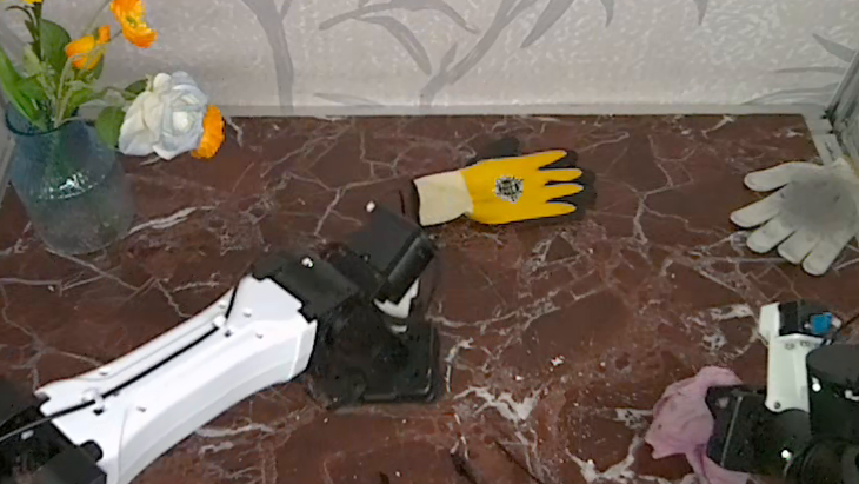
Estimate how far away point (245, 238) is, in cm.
110.1
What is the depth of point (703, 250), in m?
1.084
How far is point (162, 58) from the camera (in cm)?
120.6
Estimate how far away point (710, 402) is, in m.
0.788
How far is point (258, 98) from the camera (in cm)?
125.5
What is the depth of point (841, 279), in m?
1.065
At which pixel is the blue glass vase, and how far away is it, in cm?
(79, 206), 102.4 cm
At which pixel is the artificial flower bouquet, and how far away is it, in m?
(161, 114), 0.832 m
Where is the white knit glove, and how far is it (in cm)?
(812, 209), 112.0 cm
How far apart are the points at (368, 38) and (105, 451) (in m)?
0.809
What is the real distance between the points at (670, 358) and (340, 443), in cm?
38.6
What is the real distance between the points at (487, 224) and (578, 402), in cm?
25.3
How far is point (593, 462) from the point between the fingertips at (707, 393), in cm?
16.6
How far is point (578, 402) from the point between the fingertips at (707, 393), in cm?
18.2
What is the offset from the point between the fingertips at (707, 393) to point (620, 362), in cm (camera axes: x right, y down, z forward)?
-3.2, 0.8, 18.6
